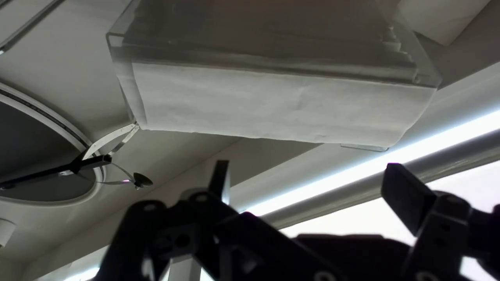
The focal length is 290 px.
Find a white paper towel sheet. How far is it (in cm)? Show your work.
Position in the image: (202, 100)
Edge pixels: (125, 94), (417, 117)
Span in the image = √((417 - 125)² + (117 - 94)²) = 293 px
True span ≈ 24.9 cm
Depth = focal length × true span / span in the image = 290 × 24.9 / 293 = 24.6 cm
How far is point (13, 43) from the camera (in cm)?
20.5
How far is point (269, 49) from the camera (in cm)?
22.5
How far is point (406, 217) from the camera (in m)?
0.138
